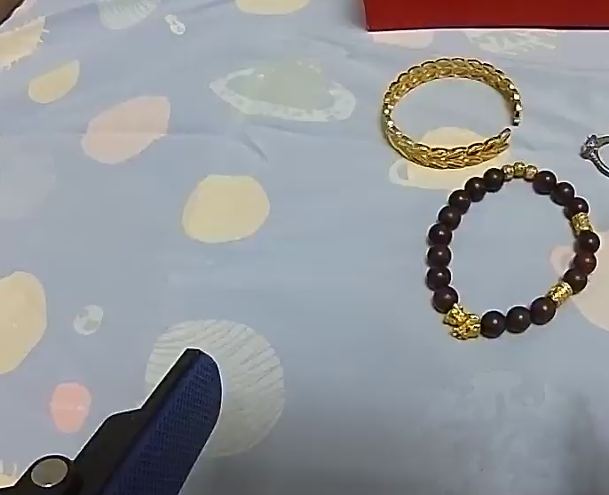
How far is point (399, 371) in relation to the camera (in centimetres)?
16.3

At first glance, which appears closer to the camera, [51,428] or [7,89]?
[51,428]

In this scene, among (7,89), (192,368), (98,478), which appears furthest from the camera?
(7,89)

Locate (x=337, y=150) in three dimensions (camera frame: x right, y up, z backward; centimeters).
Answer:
(1.3, 3.8, -21.8)

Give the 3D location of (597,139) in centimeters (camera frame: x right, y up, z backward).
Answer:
(11.4, 4.2, -19.2)

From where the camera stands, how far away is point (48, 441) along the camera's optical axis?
0.568ft

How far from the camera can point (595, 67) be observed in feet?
0.711

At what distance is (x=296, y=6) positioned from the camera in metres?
0.284

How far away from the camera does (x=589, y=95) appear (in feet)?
0.682

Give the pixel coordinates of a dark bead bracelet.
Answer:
(511, 248)

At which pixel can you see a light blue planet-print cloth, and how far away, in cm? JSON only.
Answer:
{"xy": [172, 227], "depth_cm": 21.3}

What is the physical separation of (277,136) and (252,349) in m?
0.094

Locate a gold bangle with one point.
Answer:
(448, 123)

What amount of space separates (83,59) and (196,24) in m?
0.074

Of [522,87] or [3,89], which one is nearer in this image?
[522,87]

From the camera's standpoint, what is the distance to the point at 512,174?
0.191 meters

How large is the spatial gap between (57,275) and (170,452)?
0.141 m

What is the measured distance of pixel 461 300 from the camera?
0.559ft

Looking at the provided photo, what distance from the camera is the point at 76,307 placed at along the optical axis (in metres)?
0.202

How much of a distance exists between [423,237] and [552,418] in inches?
2.96
